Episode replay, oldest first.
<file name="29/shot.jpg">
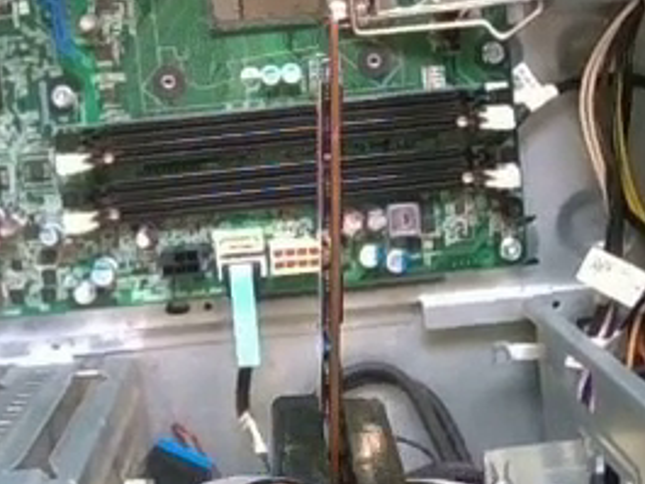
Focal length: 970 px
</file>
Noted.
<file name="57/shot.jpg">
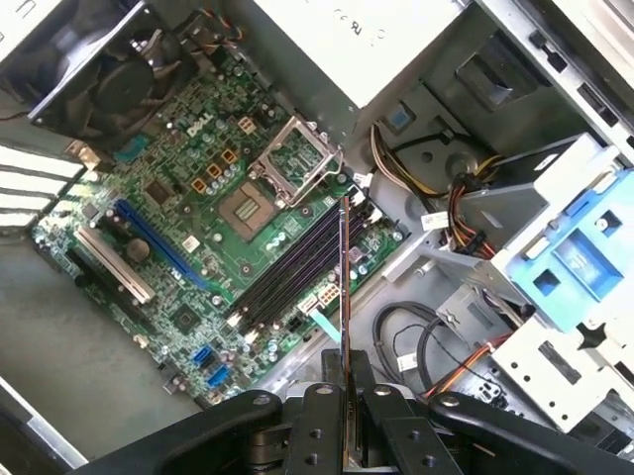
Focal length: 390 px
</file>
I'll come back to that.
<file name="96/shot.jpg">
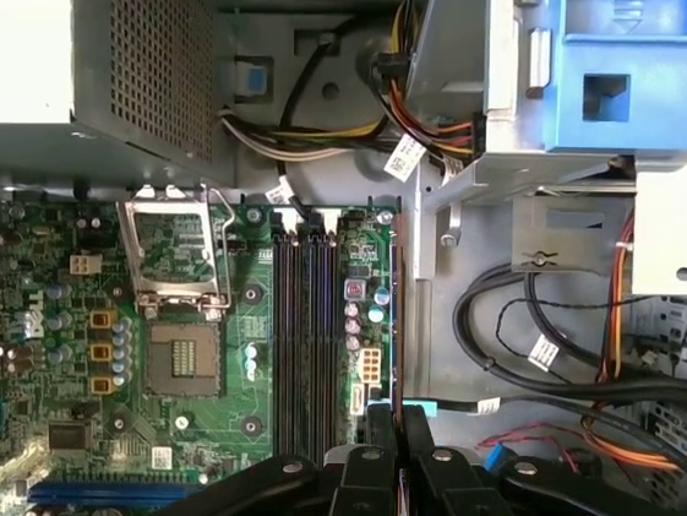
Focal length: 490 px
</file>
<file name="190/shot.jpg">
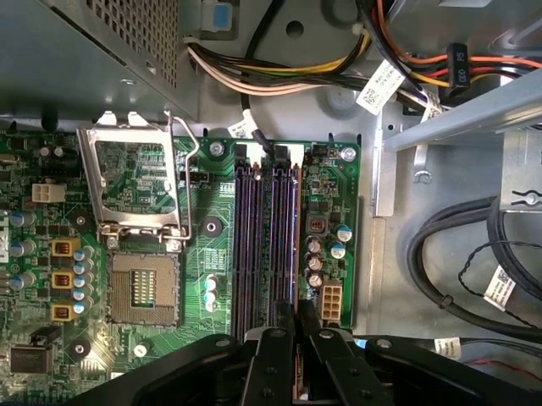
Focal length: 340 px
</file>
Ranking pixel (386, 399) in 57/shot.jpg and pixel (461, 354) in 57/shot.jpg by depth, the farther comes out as pixel (461, 354) in 57/shot.jpg.
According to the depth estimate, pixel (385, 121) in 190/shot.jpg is 0.186 m from the camera.
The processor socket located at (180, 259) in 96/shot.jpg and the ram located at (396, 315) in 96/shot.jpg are 0.124 m apart.
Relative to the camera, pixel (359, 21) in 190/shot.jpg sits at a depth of 0.157 m.
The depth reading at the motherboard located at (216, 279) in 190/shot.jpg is 0.188 m.
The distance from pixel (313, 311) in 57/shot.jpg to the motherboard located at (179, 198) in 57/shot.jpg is 0.156 m.
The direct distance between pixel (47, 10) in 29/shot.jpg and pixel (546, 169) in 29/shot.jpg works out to 0.194 m.
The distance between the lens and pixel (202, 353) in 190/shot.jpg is 0.096 m.
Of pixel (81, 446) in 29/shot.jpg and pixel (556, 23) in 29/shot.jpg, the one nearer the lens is pixel (81, 446) in 29/shot.jpg.
